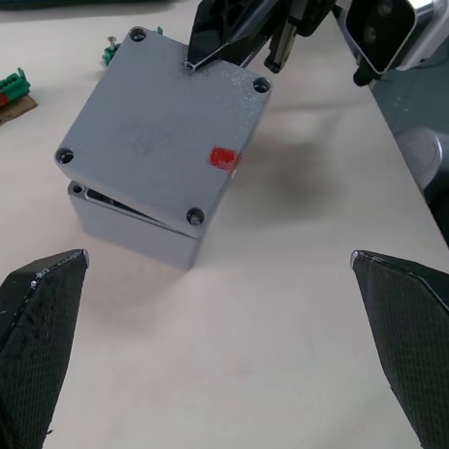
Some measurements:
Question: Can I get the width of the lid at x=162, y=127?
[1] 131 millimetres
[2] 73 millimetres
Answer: 2

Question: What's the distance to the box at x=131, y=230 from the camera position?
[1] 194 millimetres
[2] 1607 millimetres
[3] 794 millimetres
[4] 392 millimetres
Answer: 1

